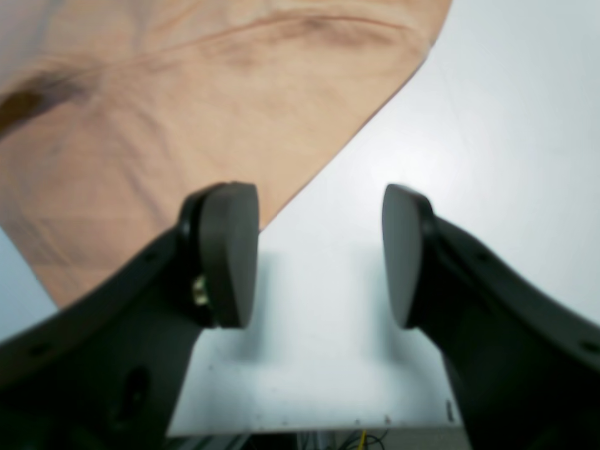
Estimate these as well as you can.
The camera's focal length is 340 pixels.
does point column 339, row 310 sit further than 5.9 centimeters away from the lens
Yes
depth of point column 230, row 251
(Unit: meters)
It's about 0.083 meters away.
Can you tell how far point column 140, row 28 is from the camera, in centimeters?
That's 17.9 centimeters.
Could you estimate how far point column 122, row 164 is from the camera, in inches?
That's 6.7 inches.
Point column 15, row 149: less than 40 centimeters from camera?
Yes
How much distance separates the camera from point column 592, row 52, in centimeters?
13.6 centimeters from the camera.
